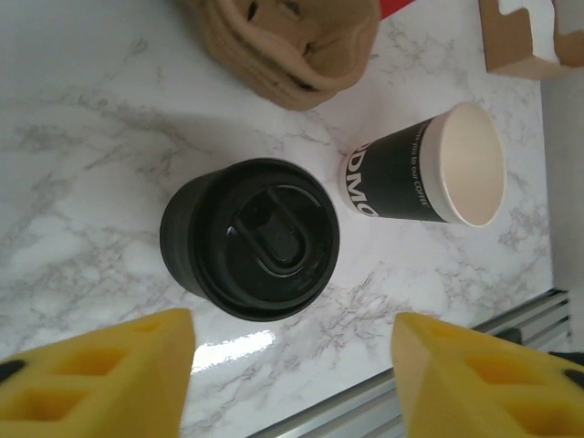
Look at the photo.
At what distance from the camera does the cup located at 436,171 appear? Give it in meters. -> around 0.23m
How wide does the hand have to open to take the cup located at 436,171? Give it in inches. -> around 3in
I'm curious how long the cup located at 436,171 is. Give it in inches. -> around 5in
